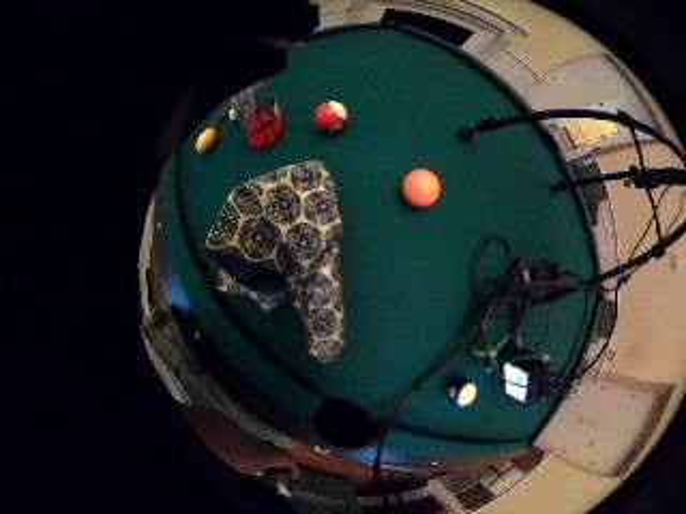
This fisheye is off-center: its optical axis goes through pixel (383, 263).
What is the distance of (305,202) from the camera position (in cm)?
15.5

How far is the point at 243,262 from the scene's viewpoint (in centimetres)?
12.0

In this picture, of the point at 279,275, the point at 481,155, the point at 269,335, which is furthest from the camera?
the point at 481,155

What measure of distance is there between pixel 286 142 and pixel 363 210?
21.0 cm

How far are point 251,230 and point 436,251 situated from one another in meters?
0.26

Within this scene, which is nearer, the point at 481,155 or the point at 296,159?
the point at 296,159

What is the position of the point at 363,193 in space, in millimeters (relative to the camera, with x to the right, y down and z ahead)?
(-34, -111, 247)

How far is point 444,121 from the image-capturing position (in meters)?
0.29

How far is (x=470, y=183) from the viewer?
0.957 ft

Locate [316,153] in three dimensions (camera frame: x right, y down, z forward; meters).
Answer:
(-0.120, -0.192, 0.234)

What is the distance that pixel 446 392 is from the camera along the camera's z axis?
254 mm

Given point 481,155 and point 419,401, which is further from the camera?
point 481,155

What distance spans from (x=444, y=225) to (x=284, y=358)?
0.35 m

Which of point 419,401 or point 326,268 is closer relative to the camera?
point 326,268

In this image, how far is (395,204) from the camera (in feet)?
0.84

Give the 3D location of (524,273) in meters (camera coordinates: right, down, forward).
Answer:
(0.320, 0.024, 0.296)

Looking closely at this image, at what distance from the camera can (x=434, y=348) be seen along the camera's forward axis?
0.847 ft

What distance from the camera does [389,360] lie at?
0.24m

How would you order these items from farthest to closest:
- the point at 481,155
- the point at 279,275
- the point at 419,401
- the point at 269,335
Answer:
1. the point at 481,155
2. the point at 419,401
3. the point at 269,335
4. the point at 279,275

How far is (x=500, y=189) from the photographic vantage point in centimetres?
31.1

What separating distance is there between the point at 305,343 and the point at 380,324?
0.398ft

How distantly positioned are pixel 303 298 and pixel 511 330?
432 millimetres

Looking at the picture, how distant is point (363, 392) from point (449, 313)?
0.21 metres
